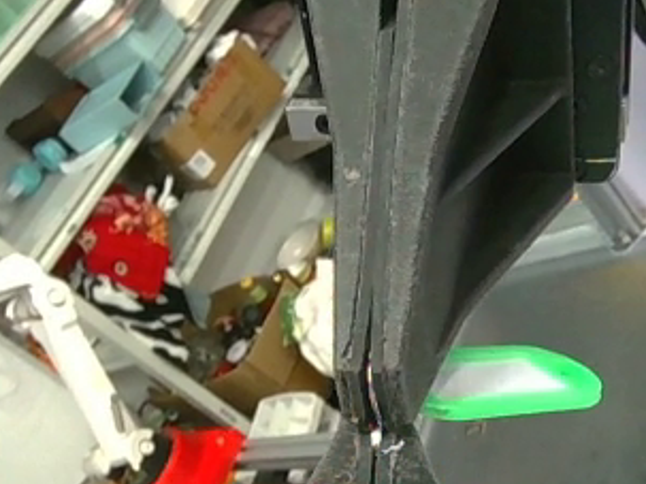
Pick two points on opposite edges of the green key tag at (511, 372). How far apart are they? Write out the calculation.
Actual size ≈ 1.2 cm
Endpoints: (510, 347), (514, 415)
Size in the image = sqrt((514 - 510)^2 + (415 - 347)^2) = 68 px
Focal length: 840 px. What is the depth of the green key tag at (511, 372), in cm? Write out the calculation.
Distance = focal length * actual size / size in the image = 840 * 1.2 / 68 = 14.8 cm
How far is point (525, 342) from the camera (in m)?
0.860
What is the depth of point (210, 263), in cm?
258.8
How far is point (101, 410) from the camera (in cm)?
91.2
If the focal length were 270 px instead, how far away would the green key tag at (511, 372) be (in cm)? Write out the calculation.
Distance = focal length * actual size / size in the image = 270 * 1.2 / 68 = 4.8 cm
